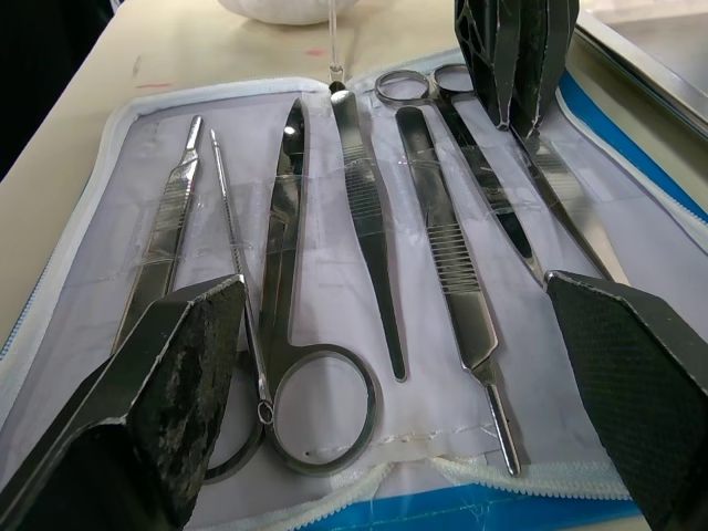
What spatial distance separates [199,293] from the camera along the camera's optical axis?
8.2cm

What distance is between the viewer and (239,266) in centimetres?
12.0

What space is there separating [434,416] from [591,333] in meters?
0.036

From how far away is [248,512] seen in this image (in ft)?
0.265

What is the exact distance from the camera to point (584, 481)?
7.8cm

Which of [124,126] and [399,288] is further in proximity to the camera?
[124,126]

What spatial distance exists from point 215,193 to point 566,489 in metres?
0.124

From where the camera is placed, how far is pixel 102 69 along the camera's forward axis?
22.7 centimetres

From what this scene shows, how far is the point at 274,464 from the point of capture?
0.087 m

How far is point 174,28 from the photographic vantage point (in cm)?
26.7

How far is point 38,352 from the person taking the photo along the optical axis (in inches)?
4.19

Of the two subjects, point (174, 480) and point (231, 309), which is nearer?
point (174, 480)

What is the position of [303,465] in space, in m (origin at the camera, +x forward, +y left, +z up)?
(0.086, 0.010, -0.041)

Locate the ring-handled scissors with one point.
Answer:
[277, 324]

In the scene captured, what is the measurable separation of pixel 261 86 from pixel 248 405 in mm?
146

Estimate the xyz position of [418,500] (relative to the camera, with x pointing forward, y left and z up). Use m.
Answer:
(0.081, -0.012, -0.045)

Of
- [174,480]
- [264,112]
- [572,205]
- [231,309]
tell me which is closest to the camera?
[174,480]

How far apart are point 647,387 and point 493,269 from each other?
0.051 meters
